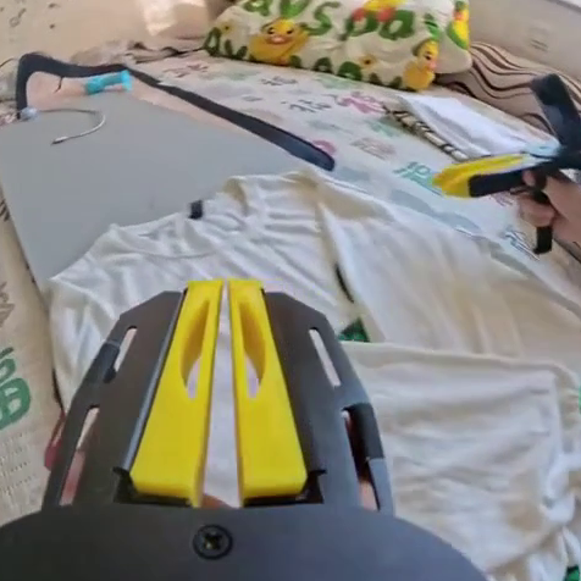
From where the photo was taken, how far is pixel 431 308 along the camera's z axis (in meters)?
0.376

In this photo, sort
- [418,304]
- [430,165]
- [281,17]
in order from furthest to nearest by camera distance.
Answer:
[281,17], [430,165], [418,304]

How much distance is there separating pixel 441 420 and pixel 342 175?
1.547 ft

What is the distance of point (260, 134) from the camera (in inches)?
28.28

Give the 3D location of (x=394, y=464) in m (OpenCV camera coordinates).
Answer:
(0.088, 0.137, 0.252)

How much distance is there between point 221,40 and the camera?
4.401 feet

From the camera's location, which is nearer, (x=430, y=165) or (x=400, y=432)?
(x=400, y=432)

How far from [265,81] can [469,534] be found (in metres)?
1.344

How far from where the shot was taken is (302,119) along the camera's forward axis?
0.822 metres

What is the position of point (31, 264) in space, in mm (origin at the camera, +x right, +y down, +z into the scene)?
(-352, -33, 377)

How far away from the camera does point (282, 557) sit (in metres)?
0.046

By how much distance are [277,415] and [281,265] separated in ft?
1.134

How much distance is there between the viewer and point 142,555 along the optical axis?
0.042 m

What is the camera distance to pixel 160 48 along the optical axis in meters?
1.452

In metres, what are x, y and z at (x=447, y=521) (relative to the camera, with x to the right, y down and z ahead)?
(0.127, 0.173, 0.216)

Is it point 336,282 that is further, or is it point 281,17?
point 281,17

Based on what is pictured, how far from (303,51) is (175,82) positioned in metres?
0.565

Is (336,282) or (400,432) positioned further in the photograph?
(336,282)

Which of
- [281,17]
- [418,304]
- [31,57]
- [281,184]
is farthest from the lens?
[281,17]

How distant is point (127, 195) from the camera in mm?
506

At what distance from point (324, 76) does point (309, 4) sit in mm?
441

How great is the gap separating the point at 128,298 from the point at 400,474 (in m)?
0.323

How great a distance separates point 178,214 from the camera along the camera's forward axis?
47.1 centimetres
